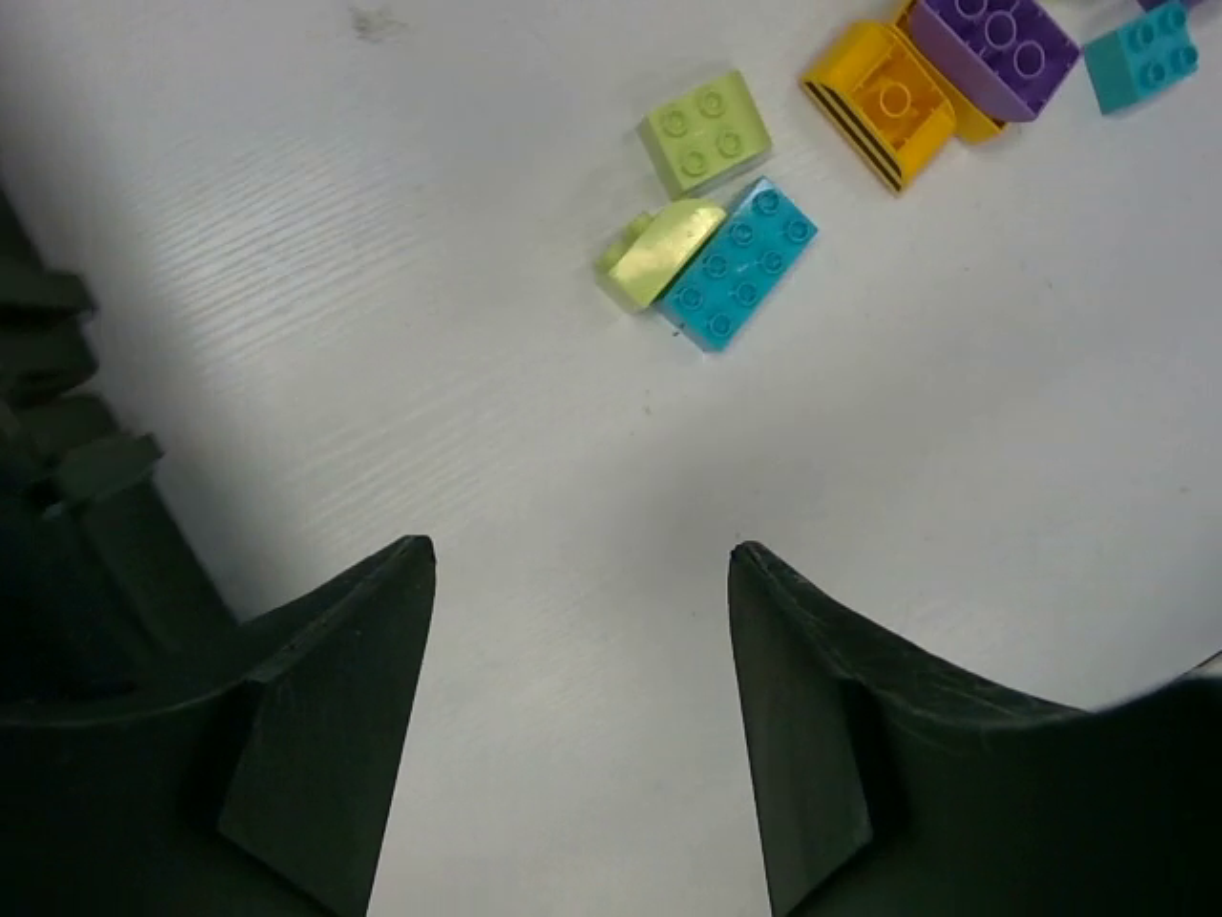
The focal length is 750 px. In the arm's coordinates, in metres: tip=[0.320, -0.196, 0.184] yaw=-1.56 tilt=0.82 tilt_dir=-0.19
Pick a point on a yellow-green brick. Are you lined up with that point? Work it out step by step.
Yellow-green brick: at (707, 134)
Where the gripper would land, going straight down: (509, 479)
Offset right in the picture ≈ 0.073 m
Offset up in the picture ≈ 0.132 m
Picture right, in the arm's axes = (cos(yaw), sin(yaw)) = (cos(-1.56), sin(-1.56)) = (0.011, -1.000)
Picture up, in the arm's axes = (-sin(yaw), cos(yaw)) = (1.000, 0.011)
Move = offset right · picture right + offset up · picture up = 0.073 · (0.011, -1.000) + 0.132 · (1.000, 0.011) = (0.133, -0.072) m
Goal = tip + move = (0.320, -0.196) + (0.133, -0.072) = (0.453, -0.268) m
Distance to move = √(0.133² + (-0.072)²) = 0.151 m
Lined up (within 0.02 m)? 0.151 ≥ 0.02, so no
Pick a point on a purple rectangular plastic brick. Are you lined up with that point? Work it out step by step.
Purple rectangular plastic brick: at (999, 48)
Where the gripper would land, going straight down: (509, 479)
Offset right in the picture ≈ 0.178 m
Offset up in the picture ≈ 0.164 m
Picture right, in the arm's axes = (cos(yaw), sin(yaw)) = (cos(-1.56), sin(-1.56)) = (0.011, -1.000)
Picture up, in the arm's axes = (-sin(yaw), cos(yaw)) = (1.000, 0.011)
Move = offset right · picture right + offset up · picture up = 0.178 · (0.011, -1.000) + 0.164 · (1.000, 0.011) = (0.166, -0.176) m
Goal = tip + move = (0.320, -0.196) + (0.166, -0.176) = (0.486, -0.372) m
Distance to move = √(0.166² + (-0.176)²) = 0.242 m
Lined up (within 0.02 m)? 0.242 ≥ 0.02, so no
